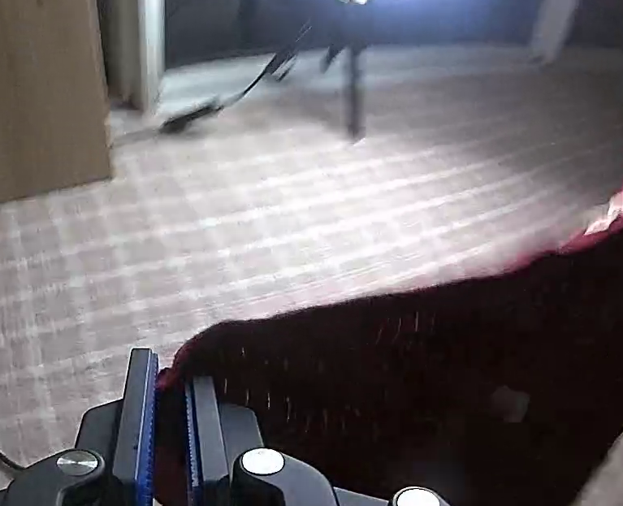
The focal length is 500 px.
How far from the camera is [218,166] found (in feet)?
1.75

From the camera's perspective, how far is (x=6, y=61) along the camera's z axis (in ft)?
1.26

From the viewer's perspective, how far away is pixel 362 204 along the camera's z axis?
1.790 ft

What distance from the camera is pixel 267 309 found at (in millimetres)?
436

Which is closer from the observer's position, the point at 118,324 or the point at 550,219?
the point at 118,324

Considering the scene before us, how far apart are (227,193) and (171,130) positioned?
0.12 metres

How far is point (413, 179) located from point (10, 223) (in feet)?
1.48

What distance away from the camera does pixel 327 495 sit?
7.0 centimetres

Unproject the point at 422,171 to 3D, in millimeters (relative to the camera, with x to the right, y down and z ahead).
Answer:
(140, -96, 606)

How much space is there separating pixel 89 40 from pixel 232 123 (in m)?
0.21

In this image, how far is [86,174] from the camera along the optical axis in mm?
493

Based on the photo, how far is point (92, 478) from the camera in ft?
0.22

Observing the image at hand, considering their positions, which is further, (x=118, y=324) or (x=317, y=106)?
(x=317, y=106)

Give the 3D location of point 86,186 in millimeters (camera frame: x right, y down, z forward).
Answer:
(-230, -69, 477)

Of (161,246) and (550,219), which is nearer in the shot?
(161,246)

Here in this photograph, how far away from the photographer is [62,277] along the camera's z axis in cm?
40.5

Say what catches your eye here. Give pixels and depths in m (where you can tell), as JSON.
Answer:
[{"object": "checked carpet", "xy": [261, 233], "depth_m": 0.487}, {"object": "dark red garment", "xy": [464, 381]}]

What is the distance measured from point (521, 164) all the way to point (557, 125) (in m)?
0.20
